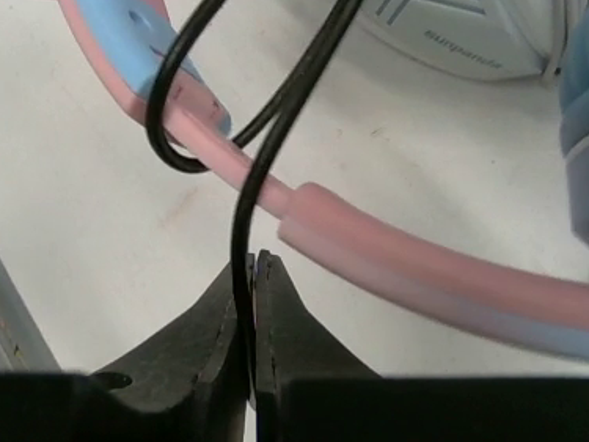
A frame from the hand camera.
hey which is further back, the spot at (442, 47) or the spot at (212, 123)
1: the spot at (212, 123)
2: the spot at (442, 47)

2

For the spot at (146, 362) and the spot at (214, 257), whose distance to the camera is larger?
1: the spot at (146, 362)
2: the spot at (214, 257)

2

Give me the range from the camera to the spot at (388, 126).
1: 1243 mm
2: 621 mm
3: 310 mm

3

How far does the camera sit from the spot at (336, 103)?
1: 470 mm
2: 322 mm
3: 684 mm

2

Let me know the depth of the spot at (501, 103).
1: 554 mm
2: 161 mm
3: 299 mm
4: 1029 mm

3

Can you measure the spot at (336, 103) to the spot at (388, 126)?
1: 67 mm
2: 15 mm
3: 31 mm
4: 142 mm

3

